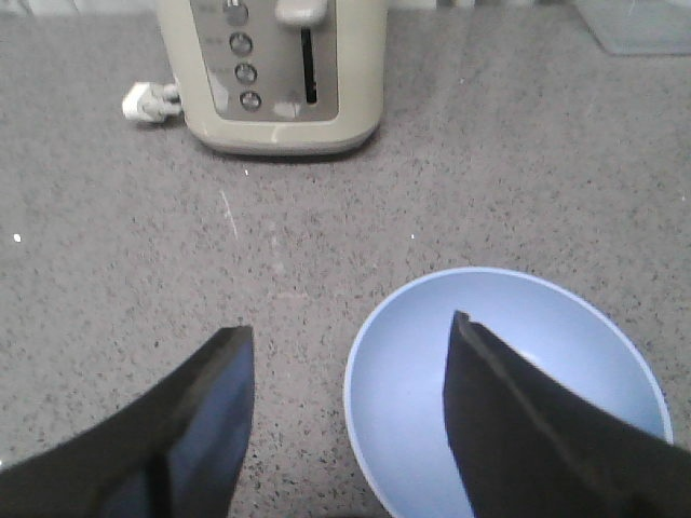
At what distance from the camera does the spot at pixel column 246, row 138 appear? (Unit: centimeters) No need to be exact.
38 cm

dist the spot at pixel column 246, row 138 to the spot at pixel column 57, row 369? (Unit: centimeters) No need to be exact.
19 cm

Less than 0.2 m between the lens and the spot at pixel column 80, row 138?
No

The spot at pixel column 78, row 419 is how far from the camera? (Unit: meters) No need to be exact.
0.28 m

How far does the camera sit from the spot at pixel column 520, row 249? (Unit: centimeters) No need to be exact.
35 cm

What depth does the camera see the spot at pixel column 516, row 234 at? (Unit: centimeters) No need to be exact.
35 cm

